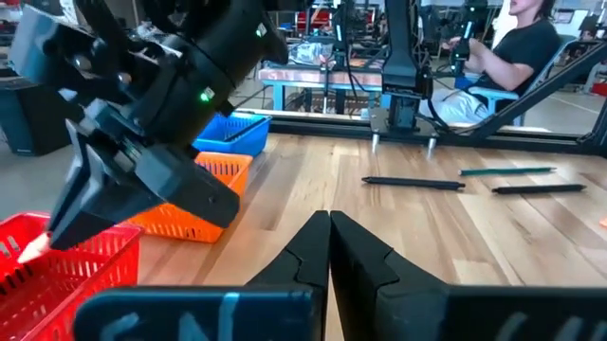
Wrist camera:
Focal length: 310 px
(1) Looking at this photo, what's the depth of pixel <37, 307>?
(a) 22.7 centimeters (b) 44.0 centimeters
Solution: a
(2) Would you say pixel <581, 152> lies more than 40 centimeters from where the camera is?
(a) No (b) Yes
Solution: b
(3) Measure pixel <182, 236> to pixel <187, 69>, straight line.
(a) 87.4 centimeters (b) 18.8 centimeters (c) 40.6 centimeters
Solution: b
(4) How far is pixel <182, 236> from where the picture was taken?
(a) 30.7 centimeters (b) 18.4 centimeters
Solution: a
